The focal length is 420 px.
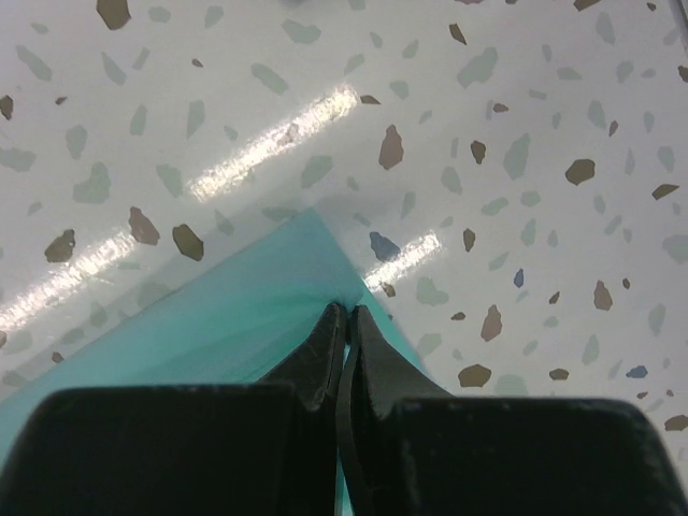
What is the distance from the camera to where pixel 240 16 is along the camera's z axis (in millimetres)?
200

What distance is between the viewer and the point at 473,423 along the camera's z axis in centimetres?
3.2

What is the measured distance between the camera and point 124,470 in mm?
30

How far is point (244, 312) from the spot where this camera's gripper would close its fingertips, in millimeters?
94

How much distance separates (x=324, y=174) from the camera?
22.1 cm

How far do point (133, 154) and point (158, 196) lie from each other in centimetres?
2.3

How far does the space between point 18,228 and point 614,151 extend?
0.322m

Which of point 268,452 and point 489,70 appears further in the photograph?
point 489,70

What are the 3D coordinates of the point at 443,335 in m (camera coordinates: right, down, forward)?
(0.054, 0.042, 0.250)

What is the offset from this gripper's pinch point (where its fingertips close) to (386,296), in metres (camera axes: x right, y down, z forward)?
(0.021, 0.000, 0.090)

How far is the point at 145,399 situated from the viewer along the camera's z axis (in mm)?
33

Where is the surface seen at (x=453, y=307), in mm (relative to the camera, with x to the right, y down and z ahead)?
(59, 25, 248)

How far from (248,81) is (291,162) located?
0.044 metres

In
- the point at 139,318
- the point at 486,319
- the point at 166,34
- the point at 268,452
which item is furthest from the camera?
the point at 486,319

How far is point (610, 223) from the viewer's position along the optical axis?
0.831 ft

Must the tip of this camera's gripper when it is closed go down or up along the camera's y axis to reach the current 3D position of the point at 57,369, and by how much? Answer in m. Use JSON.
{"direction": "down", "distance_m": 0.037}

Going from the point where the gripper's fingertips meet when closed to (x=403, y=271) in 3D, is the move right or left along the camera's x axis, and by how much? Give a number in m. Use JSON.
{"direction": "right", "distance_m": 0.030}

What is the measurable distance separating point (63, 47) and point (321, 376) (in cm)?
20.5

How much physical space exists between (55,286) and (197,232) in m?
0.075

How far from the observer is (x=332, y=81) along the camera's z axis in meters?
0.213

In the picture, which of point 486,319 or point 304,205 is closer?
point 304,205

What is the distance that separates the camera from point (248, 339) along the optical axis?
0.741 ft

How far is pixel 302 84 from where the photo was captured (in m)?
0.211

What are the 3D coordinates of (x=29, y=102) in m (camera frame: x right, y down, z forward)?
(-0.150, -0.075, 0.194)

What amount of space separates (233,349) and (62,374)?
89 millimetres

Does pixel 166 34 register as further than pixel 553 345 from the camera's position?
No

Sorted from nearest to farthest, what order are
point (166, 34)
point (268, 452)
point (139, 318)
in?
point (268, 452) → point (166, 34) → point (139, 318)
